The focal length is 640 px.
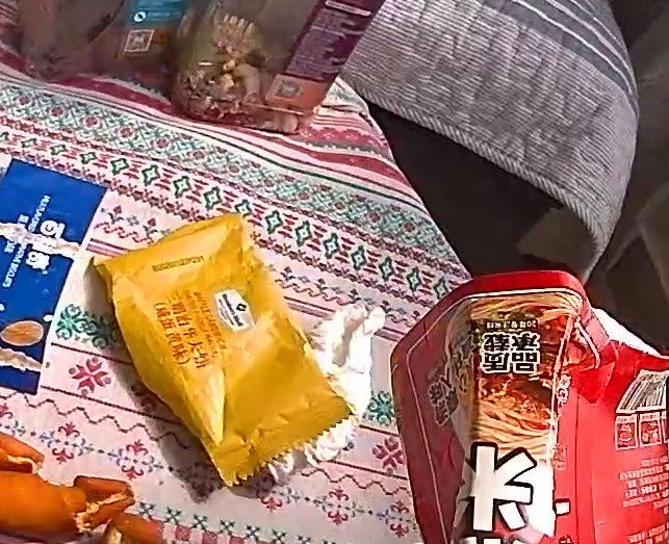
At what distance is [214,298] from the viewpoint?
27.7 cm

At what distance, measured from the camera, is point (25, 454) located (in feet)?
0.69

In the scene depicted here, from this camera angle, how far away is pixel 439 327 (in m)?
0.13

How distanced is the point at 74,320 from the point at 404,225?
196 mm

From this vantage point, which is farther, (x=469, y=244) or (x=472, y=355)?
(x=469, y=244)

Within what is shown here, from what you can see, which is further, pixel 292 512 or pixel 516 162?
pixel 516 162

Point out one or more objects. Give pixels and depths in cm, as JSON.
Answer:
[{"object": "striped grey quilt", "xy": [509, 23], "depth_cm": 43.4}, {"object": "crushed red noodle cup", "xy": [528, 468], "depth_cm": 10.4}]

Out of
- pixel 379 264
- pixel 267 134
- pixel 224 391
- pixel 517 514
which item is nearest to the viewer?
pixel 517 514

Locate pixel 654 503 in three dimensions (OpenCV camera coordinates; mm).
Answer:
(73, 52, 127)

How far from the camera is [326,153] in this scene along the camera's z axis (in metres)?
0.40

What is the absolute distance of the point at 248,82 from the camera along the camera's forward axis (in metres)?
0.37

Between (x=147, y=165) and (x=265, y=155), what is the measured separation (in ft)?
0.24

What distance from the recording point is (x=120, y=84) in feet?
1.20

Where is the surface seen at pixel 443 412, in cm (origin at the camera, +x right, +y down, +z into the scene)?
(2.1, 2.7, 12.0)

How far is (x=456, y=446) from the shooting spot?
0.370 feet

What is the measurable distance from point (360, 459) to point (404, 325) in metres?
0.09

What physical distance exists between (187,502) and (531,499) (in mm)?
173

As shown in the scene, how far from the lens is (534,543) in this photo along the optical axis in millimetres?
97
